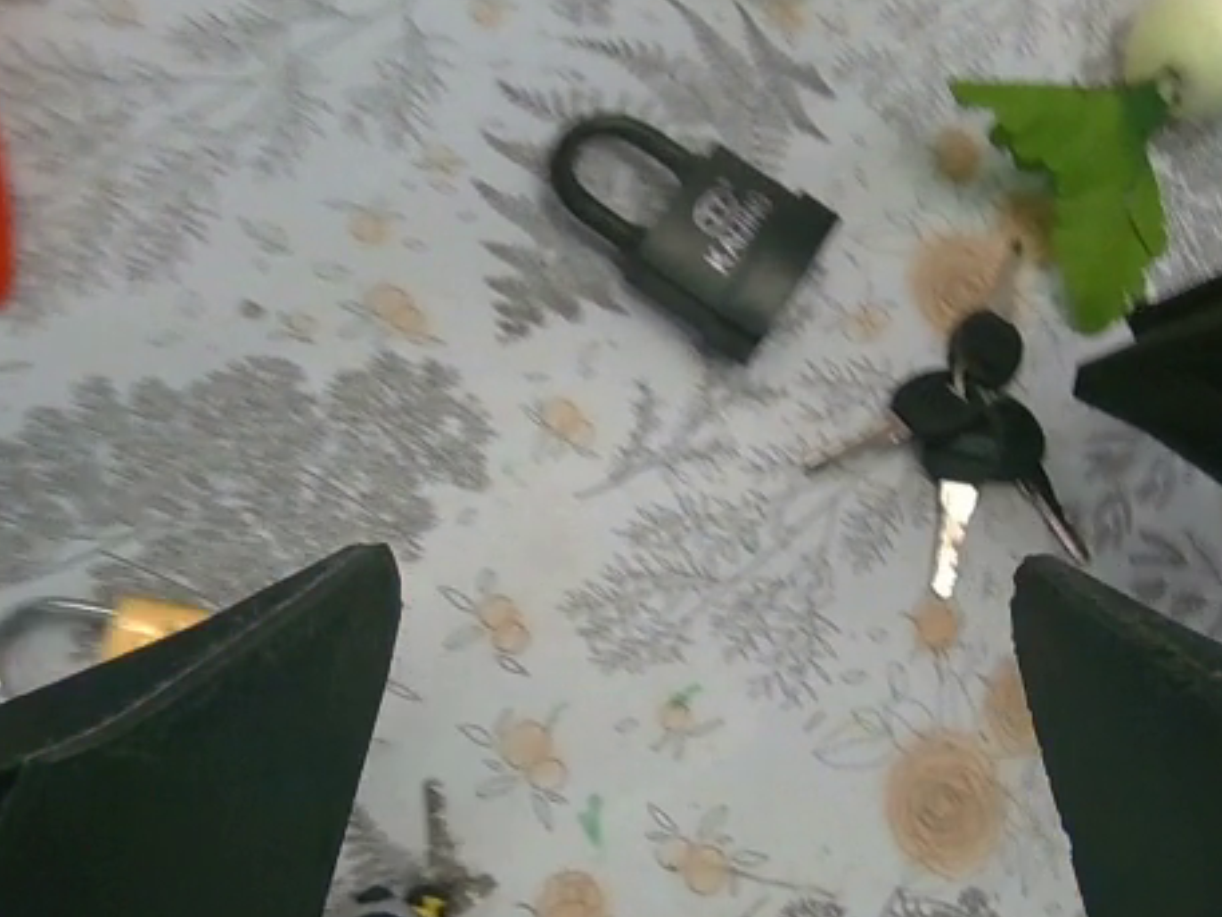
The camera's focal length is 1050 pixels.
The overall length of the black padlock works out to 8.5 centimeters.
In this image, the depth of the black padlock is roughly 31.6 centimeters.
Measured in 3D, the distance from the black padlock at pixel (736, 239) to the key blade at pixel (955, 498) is 11.2 centimeters.
